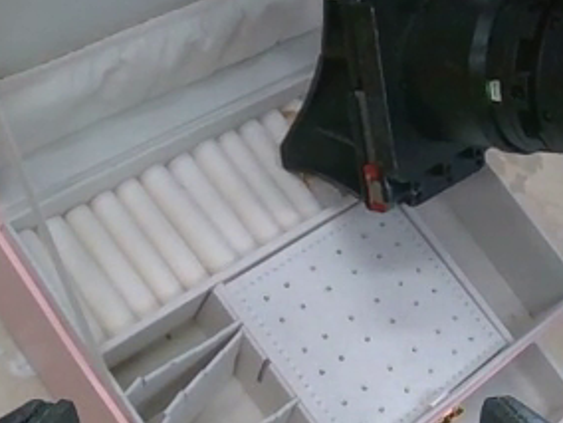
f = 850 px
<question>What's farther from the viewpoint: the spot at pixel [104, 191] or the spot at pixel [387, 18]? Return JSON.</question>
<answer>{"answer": "spot at pixel [104, 191]"}</answer>
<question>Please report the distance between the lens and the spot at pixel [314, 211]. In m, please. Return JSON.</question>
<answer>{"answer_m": 0.404}</answer>
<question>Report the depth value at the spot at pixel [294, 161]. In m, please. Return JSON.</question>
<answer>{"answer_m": 0.401}</answer>
